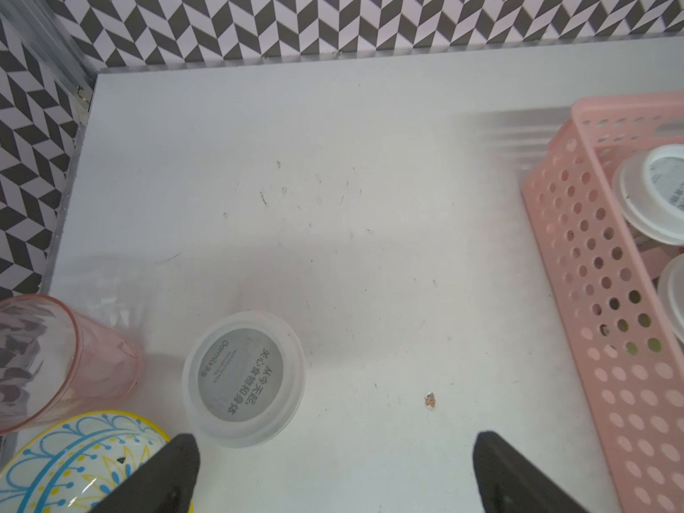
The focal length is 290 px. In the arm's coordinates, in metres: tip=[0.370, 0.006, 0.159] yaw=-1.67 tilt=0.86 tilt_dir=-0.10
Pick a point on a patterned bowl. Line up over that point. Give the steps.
Patterned bowl: at (76, 460)
Where the gripper would land: (319, 415)
Gap right in the image ≈ -0.164 m
Gap up in the image ≈ -0.025 m
Image right, in the arm's axes = (cos(yaw), sin(yaw)) = (cos(-1.67), sin(-1.67)) = (-0.099, -0.995)
Image up, in the arm's axes = (-sin(yaw), cos(yaw)) = (0.995, -0.099)
Move = gap right × image right + gap up × image up = -0.164 × (-0.099, -0.995) + (-0.025) × (0.995, -0.099) = (-0.009, 0.166) m
Target = tip + move = (0.370, 0.006) + (-0.009, 0.166) = (0.361, 0.172) m
Length of the move = √((-0.009)² + 0.166²) = 0.166 m
Lined up to begin with (within 0.02 m)? 0.166 ≥ 0.02, so no
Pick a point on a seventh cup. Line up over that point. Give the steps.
Seventh cup: at (243, 379)
Where the gripper would land: (319, 415)
Gap right in the image ≈ -0.044 m
Gap up in the image ≈ 0.021 m
Image right, in the arm's axes = (cos(yaw), sin(yaw)) = (cos(-1.67), sin(-1.67)) = (-0.099, -0.995)
Image up, in the arm's axes = (-sin(yaw), cos(yaw)) = (0.995, -0.099)
Move = gap right × image right + gap up × image up = -0.044 × (-0.099, -0.995) + 0.021 × (0.995, -0.099) = (0.025, 0.042) m
Target = tip + move = (0.370, 0.006) + (0.025, 0.042) = (0.395, 0.048) m
Length of the move = √(0.025² + 0.042²) = 0.049 m
Lined up to begin with (within 0.02 m)? 0.049 ≥ 0.02, so no
